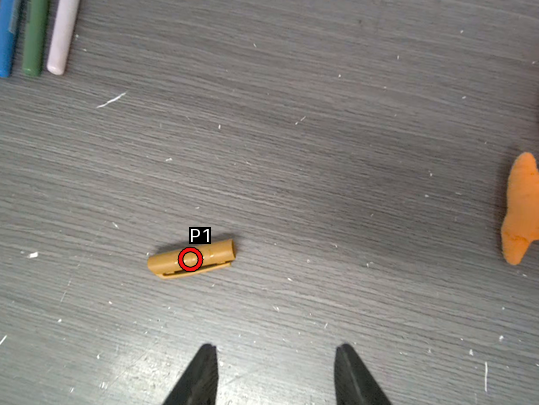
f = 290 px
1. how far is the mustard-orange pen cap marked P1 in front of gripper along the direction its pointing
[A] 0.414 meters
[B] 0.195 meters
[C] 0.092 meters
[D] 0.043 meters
C
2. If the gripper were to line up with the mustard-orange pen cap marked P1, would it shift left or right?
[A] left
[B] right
A
